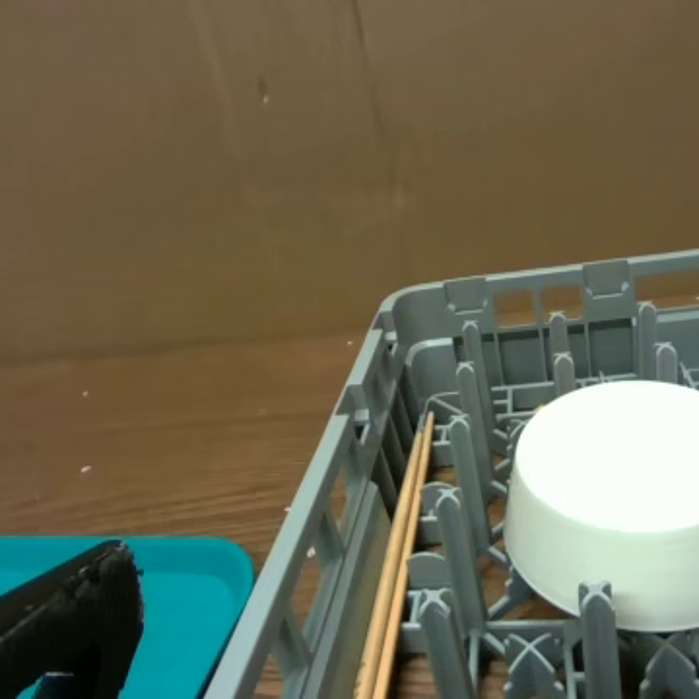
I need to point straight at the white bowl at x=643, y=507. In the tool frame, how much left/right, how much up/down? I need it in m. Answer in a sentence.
To center the white bowl at x=643, y=507 on the tool axis, the gripper moves 0.074 meters right and 0.075 meters down.
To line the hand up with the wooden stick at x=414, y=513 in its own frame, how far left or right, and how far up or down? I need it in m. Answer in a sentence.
To center the wooden stick at x=414, y=513 on the tool axis, the gripper moves 0.014 meters left and 0.161 meters down.
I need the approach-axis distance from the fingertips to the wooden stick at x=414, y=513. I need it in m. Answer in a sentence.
The wooden stick at x=414, y=513 is 0.212 meters ahead.
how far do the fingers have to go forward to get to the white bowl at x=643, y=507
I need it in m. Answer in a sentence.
I'd say 0.111 meters.
